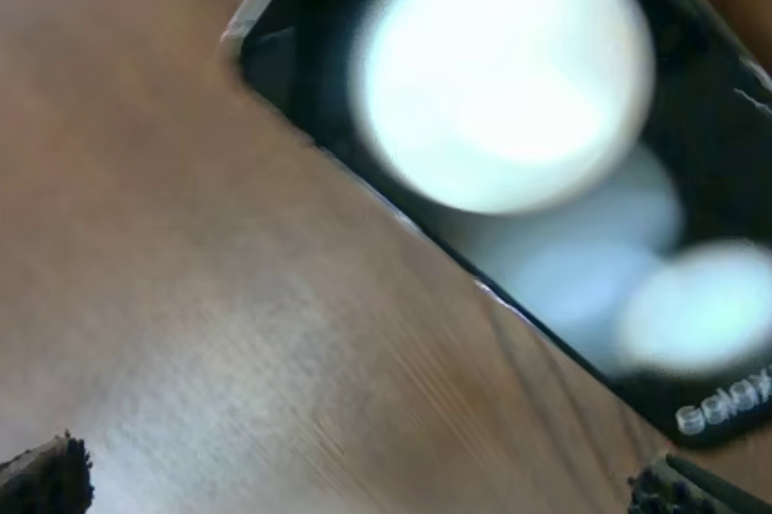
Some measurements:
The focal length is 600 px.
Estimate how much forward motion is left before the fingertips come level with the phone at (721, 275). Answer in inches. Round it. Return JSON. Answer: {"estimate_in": 2}
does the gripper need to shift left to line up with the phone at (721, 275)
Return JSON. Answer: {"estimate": false}
